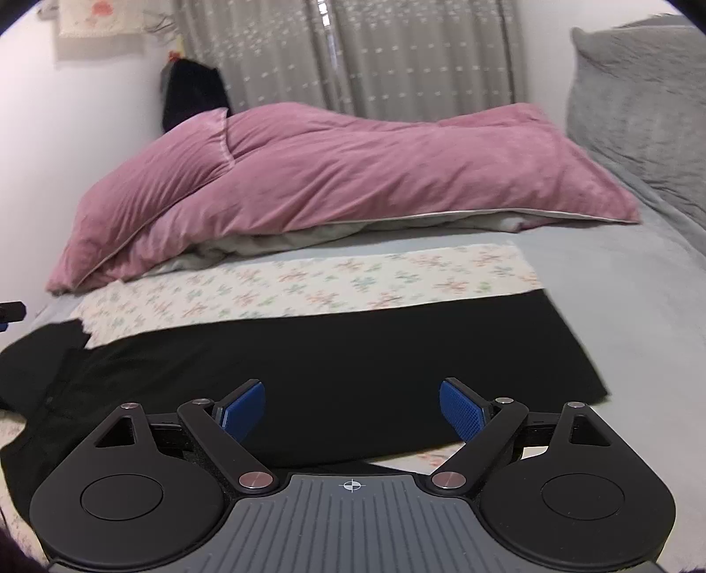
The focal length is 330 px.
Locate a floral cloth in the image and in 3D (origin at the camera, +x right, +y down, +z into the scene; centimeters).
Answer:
(309,282), at (-8.1, -4.0, 58.8)

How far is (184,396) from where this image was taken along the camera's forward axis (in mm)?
393

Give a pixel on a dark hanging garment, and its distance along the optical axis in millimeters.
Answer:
(190, 93), 1722 millimeters

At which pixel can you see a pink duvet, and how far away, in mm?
(336, 172), 656 mm

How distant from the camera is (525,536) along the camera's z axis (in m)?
0.038

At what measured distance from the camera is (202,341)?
19.03 inches

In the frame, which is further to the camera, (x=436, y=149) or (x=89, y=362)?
(x=436, y=149)

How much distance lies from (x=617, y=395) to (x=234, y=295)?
2.066ft

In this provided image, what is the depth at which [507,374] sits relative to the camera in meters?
0.338

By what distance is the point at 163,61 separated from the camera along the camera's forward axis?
168.0 centimetres

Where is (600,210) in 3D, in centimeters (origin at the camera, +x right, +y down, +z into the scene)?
(55.9, -21.6, 57.2)

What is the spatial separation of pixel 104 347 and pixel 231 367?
1.098 ft

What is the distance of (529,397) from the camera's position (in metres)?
0.309

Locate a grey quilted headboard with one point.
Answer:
(640,102)

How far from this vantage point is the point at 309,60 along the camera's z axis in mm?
1735

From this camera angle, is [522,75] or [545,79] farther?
[522,75]

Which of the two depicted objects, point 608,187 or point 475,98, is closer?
point 608,187

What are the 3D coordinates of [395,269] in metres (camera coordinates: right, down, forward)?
(0.073, -0.064, 0.582)

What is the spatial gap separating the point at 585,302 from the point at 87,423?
773 millimetres

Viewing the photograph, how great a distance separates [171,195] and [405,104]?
178.0 cm

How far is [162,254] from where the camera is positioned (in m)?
0.729
